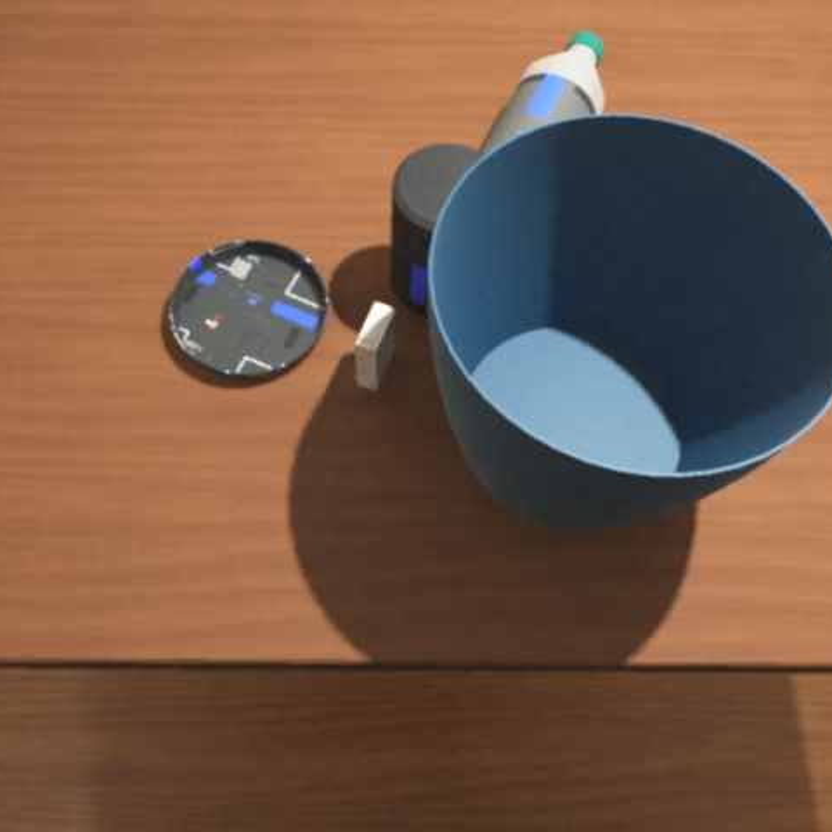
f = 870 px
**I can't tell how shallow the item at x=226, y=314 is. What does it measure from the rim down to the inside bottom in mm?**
15

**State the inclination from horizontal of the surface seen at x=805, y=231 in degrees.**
88

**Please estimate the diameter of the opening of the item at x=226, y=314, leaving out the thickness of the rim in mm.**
111

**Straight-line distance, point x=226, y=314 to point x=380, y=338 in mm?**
136

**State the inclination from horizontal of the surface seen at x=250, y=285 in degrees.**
0

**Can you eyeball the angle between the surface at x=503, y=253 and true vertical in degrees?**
10

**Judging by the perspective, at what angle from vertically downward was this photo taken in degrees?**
25

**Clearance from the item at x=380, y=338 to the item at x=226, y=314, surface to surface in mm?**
36

